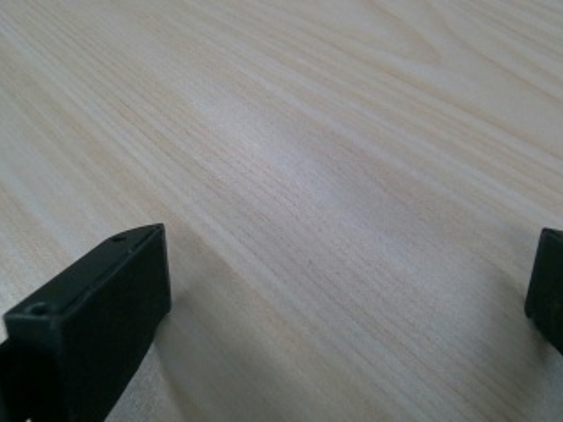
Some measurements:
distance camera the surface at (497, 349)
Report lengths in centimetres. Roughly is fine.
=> Its depth is about 9 cm.
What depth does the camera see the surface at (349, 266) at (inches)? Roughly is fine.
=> Around 4 in.
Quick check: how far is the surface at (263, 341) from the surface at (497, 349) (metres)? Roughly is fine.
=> Around 0.06 m.
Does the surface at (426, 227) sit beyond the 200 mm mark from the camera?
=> no
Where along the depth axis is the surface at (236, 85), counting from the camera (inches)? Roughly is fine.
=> Close to 5 in.
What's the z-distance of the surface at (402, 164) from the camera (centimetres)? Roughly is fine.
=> 12 cm.
